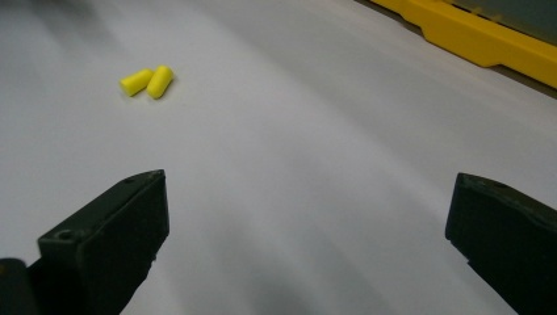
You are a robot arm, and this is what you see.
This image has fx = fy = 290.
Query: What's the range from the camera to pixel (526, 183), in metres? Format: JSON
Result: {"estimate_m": 0.155}
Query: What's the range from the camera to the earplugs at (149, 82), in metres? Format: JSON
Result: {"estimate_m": 0.208}
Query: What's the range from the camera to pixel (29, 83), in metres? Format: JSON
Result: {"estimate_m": 0.223}
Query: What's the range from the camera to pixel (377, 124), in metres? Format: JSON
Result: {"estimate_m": 0.184}
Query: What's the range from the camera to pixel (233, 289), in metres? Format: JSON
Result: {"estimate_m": 0.130}
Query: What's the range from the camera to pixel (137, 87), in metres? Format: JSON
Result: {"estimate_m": 0.204}
